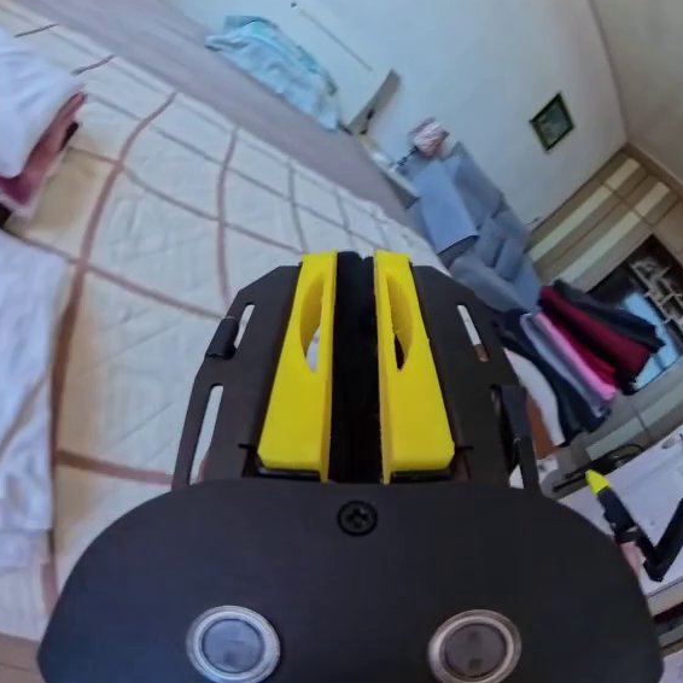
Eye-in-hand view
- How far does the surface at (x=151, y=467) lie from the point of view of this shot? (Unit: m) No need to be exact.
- The surface at (x=151, y=467) lies at roughly 0.27 meters from the camera.
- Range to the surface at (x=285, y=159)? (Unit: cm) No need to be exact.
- In camera coordinates, the surface at (x=285, y=159) has a depth of 90 centimeters.
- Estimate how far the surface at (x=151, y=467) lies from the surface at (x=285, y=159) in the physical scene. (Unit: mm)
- Taking depth into account, the surface at (x=285, y=159) and the surface at (x=151, y=467) are 913 millimeters apart.
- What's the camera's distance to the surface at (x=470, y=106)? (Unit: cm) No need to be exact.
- The distance between the lens and the surface at (x=470, y=106) is 224 centimeters.
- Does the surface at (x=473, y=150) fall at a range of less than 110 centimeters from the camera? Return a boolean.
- false
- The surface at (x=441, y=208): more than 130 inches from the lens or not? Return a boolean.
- false
